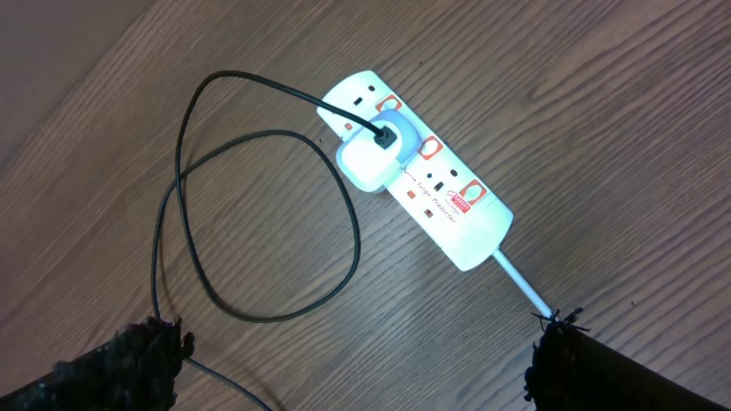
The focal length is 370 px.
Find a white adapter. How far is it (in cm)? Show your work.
Location: (404, 163)
Edges: (328, 92), (549, 313)
Size in pixels = sqrt((549 - 328)^2 + (313 - 92)^2) = 313 px
True size ≈ 28.1 cm
Distance from the camera = focal length * true size / size in pixels = 370 * 28.1 / 313 = 33.2 cm
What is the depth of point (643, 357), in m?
0.30
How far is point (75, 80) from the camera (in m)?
0.46
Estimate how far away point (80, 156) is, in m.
0.45
